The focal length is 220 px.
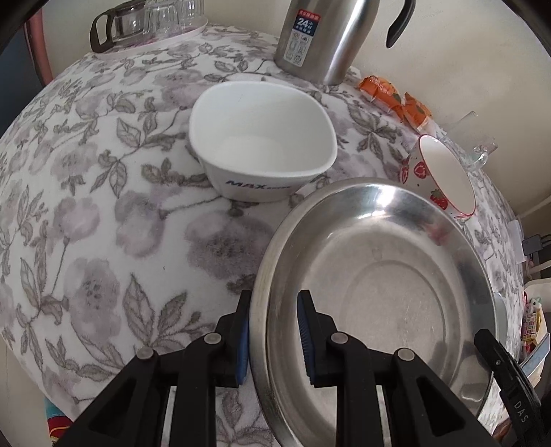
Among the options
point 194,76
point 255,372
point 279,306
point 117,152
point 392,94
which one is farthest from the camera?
point 392,94

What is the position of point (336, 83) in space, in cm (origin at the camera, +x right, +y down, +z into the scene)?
(10.2, -23.9, 31.1)

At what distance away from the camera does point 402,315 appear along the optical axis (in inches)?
5.45

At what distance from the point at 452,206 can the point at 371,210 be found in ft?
0.354

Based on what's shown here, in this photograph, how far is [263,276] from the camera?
0.104m

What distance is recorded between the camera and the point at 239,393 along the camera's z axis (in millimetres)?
129

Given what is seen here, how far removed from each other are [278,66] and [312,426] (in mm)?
433

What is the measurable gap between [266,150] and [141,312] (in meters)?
0.188

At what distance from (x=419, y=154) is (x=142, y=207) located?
27.9 centimetres

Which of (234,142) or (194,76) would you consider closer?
(234,142)

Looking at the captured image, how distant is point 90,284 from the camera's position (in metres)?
0.132

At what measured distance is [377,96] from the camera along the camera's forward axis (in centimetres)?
29.1

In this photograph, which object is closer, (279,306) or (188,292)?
(279,306)

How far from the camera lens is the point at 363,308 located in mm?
138

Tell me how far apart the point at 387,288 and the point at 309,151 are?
0.132 meters

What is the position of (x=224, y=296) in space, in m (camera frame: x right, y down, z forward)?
(-0.038, 0.054, 0.157)

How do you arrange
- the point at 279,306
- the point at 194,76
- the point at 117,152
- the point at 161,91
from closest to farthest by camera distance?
the point at 279,306, the point at 117,152, the point at 161,91, the point at 194,76

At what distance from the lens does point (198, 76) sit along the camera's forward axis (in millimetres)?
253

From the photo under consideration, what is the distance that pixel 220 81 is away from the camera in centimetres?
25.2

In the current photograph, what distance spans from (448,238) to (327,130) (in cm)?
15.0

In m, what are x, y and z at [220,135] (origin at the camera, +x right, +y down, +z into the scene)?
(-0.055, -0.089, 0.206)

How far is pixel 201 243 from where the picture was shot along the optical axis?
0.169 metres

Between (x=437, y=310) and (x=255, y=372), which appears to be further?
(x=437, y=310)
